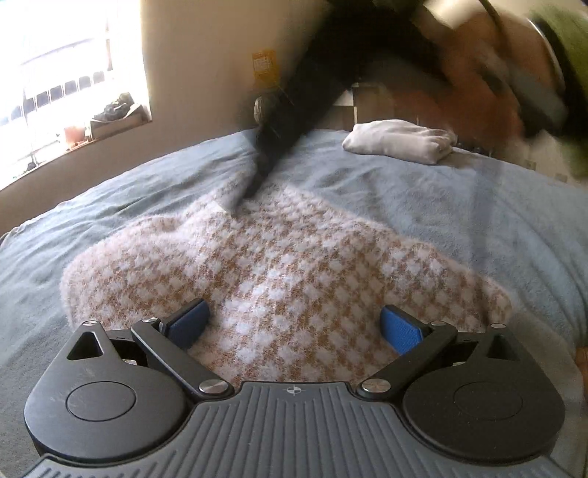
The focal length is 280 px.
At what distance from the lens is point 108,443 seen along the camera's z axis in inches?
1.39

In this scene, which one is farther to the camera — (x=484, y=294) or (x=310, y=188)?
(x=310, y=188)

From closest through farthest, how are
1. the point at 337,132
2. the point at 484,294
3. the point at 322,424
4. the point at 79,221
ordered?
the point at 322,424 → the point at 484,294 → the point at 79,221 → the point at 337,132

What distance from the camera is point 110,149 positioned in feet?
4.001

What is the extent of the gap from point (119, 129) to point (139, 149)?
0.200 meters

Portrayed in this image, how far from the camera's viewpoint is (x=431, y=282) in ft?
0.497

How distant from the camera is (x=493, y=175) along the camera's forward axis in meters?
0.467

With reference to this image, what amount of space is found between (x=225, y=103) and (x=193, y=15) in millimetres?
684

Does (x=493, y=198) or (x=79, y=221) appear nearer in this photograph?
(x=493, y=198)

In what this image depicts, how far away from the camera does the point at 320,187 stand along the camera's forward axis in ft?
1.433

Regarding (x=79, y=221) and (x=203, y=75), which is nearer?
(x=79, y=221)

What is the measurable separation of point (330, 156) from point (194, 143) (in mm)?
1238

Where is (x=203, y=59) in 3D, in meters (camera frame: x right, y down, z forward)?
(-0.566, -1.144, 1.389)

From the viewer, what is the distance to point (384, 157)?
0.552m

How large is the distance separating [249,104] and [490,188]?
1663 mm

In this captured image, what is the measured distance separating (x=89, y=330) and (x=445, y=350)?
0.426 ft

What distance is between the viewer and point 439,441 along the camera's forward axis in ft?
0.129

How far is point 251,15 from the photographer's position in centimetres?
145.3

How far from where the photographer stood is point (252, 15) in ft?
4.779

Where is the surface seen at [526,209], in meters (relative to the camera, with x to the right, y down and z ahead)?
(0.386, -0.056, 0.336)

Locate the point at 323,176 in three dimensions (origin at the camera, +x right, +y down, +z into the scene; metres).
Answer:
(0.051, -0.117, 0.480)

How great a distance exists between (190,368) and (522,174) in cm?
73.8

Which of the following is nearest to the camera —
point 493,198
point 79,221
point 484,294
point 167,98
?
point 484,294
